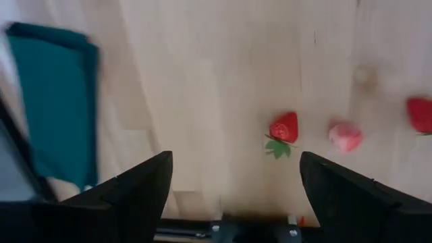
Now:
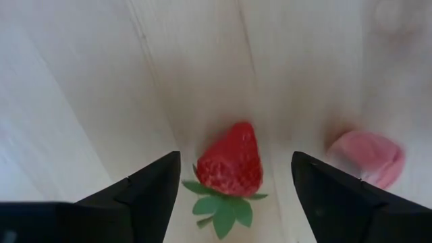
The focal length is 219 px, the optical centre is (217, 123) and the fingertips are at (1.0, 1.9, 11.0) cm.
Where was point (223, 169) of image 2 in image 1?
[283, 128]
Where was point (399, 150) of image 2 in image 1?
[359, 132]
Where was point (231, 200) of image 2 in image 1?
[283, 143]
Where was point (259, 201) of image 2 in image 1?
[294, 148]
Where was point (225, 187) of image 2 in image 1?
[282, 135]
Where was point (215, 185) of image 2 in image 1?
[278, 134]
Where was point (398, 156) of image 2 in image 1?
[358, 135]
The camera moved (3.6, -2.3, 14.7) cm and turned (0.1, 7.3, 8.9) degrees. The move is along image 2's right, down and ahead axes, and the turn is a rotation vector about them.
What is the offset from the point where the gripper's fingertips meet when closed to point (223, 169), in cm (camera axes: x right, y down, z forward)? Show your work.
Match in image 1: (283, 128)
Lens distortion: small
With the camera's turn undone = (283, 128) rotated by (-0.1, -7.3, -8.9) degrees = (254, 120)
Disparity in y = 120 - 169 = -49 px
Pixels from centre = 120 - 123 = -3 px
Depth = (focal length · move down - pixels from centre · move ahead) / disparity = (219 · (-2.3) - (-3) · 14.7) / (-49) = (-503.7 - (-44.1)) / (-49) = -459.6 / (-49) = 9.4 cm
Right of the camera = (x - centre x) · depth / focal length = (223 - 217) · 9.4 / 219 = 0.3 cm
Down from the camera = (y - centre y) · depth / focal length = (169 - 123) · 9.4 / 219 = 2.0 cm
Offset = (right, down, depth) - fingertips = (0.3, 2.0, 9.4) - (1.0, 1.9, 11.0) = (-0.7, 0.1, -1.6) cm
Would the fingertips close on that exact spot? yes
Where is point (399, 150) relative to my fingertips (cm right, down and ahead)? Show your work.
Match in image 1: (359, 132)
Lens distortion: small
With the camera's turn undone = (359, 132) rotated by (-0.1, -7.3, -8.9) degrees = (322, 113)
Disparity in x = 322 - 399 = -77 px
Pixels from centre = 322 - 217 = 105 px
Depth = (focal length · move right - pixels from centre · move ahead) / disparity = (219 · 3.6 - 105 · 14.7) / (-77) = (788.4 - 1543.5) / (-77) = -755.1 / (-77) = 9.8 cm
Right of the camera = (x - centre x) · depth / focal length = (399 - 217) · 9.8 / 219 = 8.1 cm
Down from the camera = (y - centre y) · depth / focal length = (150 - 123) · 9.8 / 219 = 1.2 cm
Offset = (right, down, depth) - fingertips = (8.1, 1.2, 9.8) - (1.0, 1.9, 11.0) = (7.1, -0.7, -1.2) cm
Would the fingertips close on that exact spot? no
